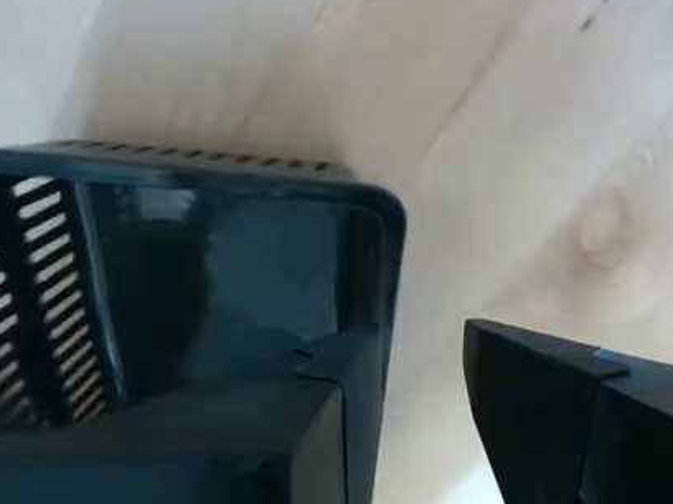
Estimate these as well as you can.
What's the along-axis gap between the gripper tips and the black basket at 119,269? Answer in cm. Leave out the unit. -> 6.6
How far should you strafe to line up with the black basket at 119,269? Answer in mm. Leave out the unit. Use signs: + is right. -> -92
